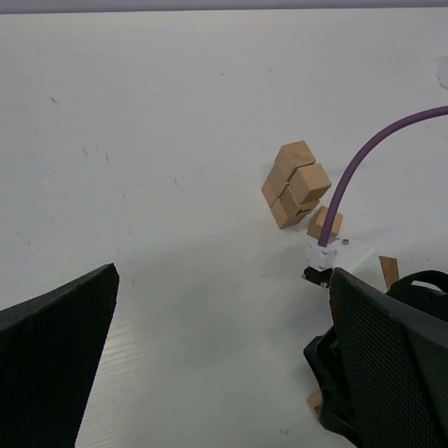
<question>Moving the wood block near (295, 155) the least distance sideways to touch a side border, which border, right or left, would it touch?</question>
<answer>right</answer>
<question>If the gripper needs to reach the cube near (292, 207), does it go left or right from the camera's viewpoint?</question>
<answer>right</answer>
